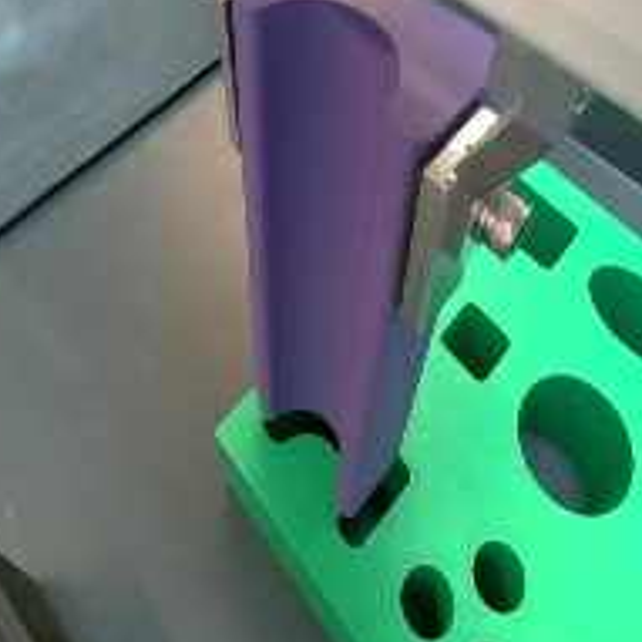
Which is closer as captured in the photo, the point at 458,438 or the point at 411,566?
the point at 411,566

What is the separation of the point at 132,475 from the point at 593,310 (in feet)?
0.833

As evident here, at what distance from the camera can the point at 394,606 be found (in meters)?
0.213

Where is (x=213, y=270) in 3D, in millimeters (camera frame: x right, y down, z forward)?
(-70, -25, 342)

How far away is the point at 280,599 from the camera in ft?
0.855

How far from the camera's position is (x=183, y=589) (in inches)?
10.28

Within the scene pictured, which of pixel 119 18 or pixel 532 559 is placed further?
pixel 119 18

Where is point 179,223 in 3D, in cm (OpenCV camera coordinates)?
(-9.7, -5.0, 35.7)

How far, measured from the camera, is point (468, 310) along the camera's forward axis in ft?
0.910

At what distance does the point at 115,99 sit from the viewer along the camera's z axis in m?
0.380

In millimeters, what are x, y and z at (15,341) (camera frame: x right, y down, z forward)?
(-187, 9, 316)

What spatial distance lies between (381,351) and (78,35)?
1.089 ft

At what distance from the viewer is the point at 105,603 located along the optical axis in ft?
0.846

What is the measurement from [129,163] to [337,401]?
25.3cm

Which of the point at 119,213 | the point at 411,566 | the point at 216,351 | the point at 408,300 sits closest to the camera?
the point at 408,300

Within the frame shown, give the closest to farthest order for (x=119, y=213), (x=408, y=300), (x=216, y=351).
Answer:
(x=408, y=300), (x=216, y=351), (x=119, y=213)

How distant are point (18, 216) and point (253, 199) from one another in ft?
0.881

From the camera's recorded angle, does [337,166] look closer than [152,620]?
Yes

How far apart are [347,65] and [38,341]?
267mm

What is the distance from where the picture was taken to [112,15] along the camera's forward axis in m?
0.378

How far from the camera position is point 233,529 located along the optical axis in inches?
10.80

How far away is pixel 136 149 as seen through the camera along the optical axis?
0.385 metres

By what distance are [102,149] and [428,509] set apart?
297 millimetres
